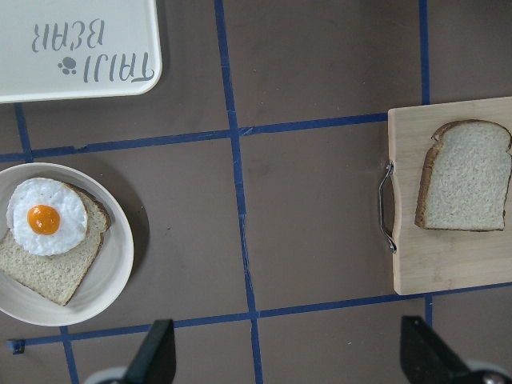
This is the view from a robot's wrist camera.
The egg is located 36.6 centimetres from the end effector's fingertips.
To line the gripper up with the bread at (x=468, y=160), it should move 24.0 centimetres to the right and 6.4 centimetres up.
Horizontally, the plate at (x=106, y=279) is offset from the gripper to the left.
Counting only the direction the gripper points, the plate at (x=106, y=279) is ahead of the jaw tips by 29.4 centimetres.
In the pointing direction, the distance still to close between the jaws and the bread at (x=468, y=160) is 29.5 centimetres.
